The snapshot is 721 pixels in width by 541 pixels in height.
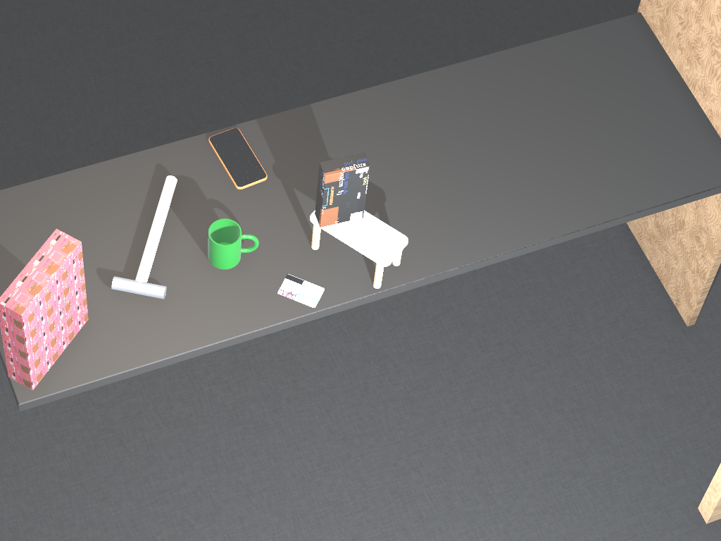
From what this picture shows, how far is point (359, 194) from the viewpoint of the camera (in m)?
3.778

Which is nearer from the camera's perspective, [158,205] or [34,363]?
[34,363]

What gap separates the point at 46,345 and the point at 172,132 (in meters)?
1.310

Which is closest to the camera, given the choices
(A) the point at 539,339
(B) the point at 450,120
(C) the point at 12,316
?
(C) the point at 12,316

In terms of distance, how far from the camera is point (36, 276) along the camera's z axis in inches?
137.66

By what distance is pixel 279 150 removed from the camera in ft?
13.316

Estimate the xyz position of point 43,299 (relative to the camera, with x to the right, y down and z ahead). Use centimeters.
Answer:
(-60.2, 5.4, 350.6)

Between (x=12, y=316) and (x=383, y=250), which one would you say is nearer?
(x=12, y=316)

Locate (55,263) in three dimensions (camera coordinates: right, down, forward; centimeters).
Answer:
(-58.1, -1.4, 351.6)

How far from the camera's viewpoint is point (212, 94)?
491.2cm

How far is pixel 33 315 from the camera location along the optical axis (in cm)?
349.9

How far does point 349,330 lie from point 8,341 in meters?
1.169

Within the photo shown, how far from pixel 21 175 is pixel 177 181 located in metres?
0.882

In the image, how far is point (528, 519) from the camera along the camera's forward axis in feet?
14.070

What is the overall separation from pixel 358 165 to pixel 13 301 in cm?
73.9

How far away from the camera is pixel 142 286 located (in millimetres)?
3806

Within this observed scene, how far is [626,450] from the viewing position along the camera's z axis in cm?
440.9
